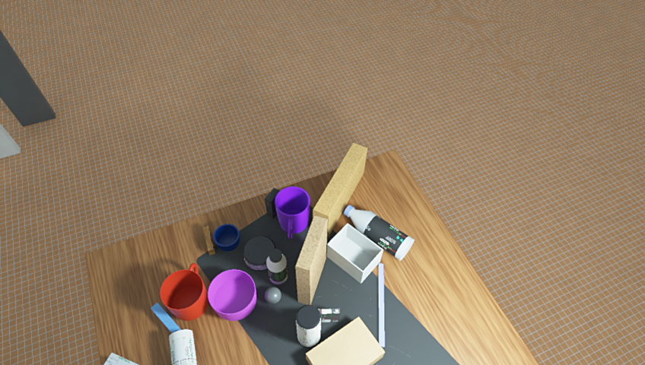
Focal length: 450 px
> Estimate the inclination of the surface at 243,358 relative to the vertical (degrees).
90
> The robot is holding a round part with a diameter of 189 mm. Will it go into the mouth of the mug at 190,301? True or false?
False.
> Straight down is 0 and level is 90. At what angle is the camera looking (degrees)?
35
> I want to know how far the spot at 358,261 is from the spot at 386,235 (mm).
99
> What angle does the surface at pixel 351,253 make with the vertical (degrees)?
90
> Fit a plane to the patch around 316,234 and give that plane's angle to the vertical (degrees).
90
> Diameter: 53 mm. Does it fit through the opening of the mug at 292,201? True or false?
True.
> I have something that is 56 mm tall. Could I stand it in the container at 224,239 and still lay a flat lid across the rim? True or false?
False.
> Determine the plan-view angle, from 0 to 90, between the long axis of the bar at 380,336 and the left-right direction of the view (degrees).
86
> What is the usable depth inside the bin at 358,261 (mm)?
65
